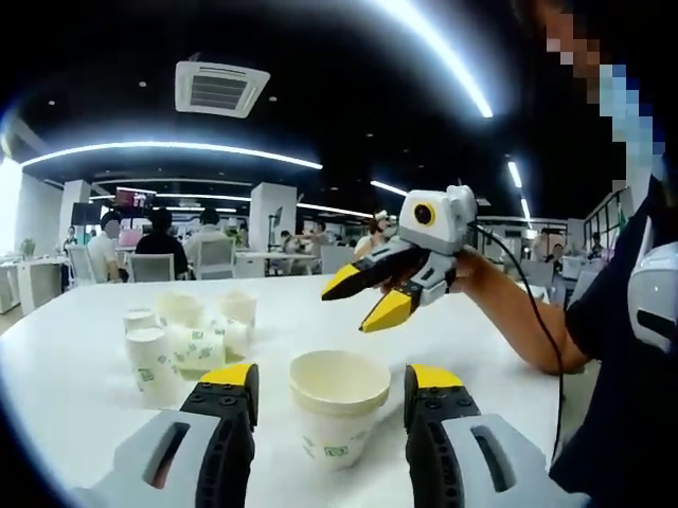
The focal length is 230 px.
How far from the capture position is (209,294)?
68.4 centimetres

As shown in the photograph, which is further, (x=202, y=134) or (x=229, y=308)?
(x=202, y=134)

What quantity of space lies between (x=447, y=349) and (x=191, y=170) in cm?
563.3

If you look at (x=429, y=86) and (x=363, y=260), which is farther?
(x=429, y=86)

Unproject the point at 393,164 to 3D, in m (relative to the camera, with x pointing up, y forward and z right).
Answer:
(1.915, 3.873, 1.096)

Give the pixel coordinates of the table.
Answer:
(95, 318)

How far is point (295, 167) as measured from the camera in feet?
14.24

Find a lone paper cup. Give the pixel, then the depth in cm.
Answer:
(339, 406), 11.1 cm

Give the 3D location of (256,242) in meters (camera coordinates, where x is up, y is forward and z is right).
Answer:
(0.493, 4.733, -1.740)

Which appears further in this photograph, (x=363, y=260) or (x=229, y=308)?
(x=229, y=308)

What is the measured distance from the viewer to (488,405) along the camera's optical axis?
185 millimetres

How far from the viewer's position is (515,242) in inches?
168.77

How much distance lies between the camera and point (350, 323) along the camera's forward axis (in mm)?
508

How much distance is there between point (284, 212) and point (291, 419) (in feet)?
16.64

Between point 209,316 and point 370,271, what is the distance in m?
0.26

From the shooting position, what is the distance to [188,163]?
3.65 metres

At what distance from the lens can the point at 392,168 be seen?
4076 millimetres

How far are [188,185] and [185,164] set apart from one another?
1070 millimetres

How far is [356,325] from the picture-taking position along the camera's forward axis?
498 mm
